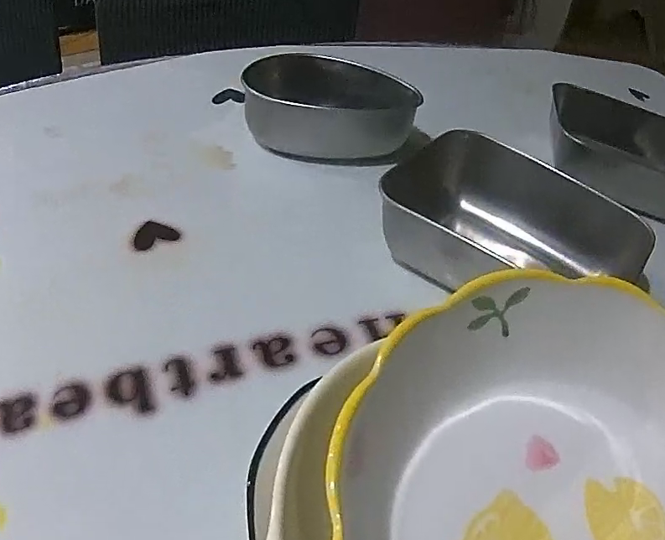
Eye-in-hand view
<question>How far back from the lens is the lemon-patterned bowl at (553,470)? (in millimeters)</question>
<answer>175 mm.</answer>
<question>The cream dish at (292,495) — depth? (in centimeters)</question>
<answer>15 cm.</answer>
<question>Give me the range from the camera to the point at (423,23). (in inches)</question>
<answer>74 in.</answer>
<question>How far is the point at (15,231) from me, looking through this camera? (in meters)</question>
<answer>0.33 m.</answer>
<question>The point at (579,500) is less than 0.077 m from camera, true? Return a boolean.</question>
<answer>False</answer>
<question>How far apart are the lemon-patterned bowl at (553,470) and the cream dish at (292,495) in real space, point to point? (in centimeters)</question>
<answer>8 cm.</answer>
